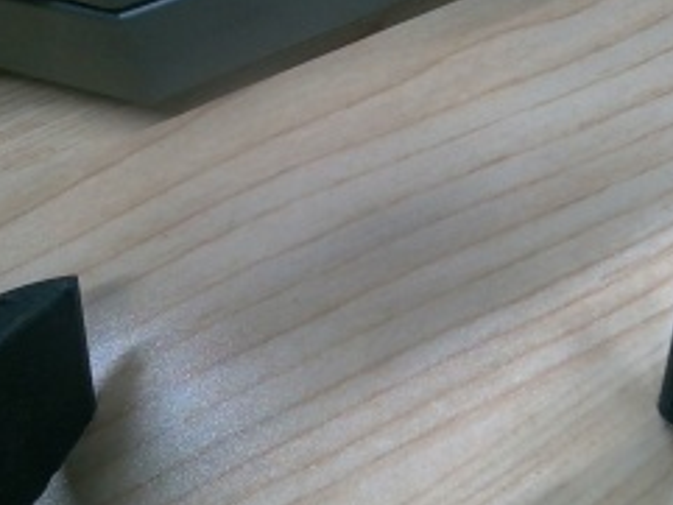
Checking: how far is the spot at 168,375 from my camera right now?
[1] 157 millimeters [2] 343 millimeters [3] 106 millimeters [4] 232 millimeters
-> 3
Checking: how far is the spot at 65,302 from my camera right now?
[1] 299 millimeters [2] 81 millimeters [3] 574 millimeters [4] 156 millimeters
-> 2
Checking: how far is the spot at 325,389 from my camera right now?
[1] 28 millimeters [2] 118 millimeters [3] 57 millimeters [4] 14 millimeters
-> 2
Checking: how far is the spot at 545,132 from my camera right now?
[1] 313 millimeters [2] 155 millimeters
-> 2
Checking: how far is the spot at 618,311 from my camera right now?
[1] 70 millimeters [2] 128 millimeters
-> 2
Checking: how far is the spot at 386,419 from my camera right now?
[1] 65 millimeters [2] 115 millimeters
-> 2
